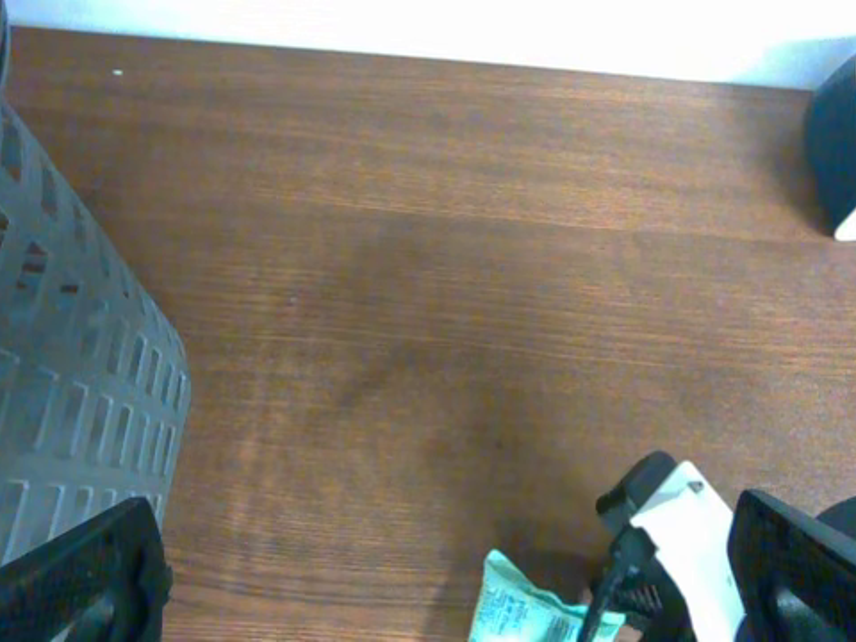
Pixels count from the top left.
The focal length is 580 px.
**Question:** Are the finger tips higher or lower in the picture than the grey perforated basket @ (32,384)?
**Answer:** lower

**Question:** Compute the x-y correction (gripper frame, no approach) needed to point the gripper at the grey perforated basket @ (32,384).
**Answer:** left by 0.141 m and down by 0.032 m

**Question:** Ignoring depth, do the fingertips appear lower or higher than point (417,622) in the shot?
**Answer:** higher

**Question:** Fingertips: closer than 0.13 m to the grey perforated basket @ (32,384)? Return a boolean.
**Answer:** false

